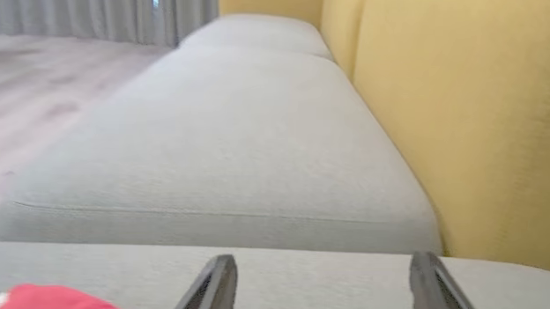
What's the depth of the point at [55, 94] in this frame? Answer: 2129 mm
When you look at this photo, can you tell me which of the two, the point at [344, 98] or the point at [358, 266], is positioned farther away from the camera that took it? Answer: The point at [344, 98]
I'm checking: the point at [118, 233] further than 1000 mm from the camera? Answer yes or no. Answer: No
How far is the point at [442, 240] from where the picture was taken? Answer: 569 mm
